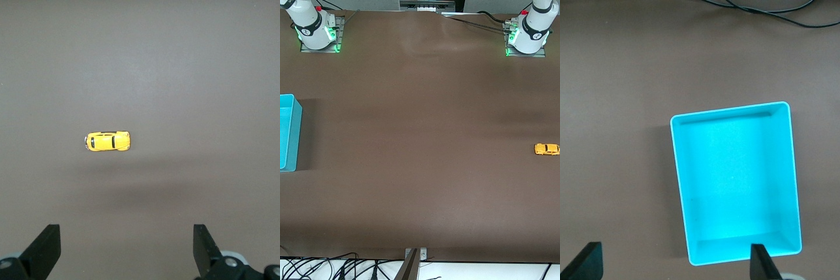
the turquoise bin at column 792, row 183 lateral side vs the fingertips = Right.
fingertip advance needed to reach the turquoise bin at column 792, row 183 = 350 mm.
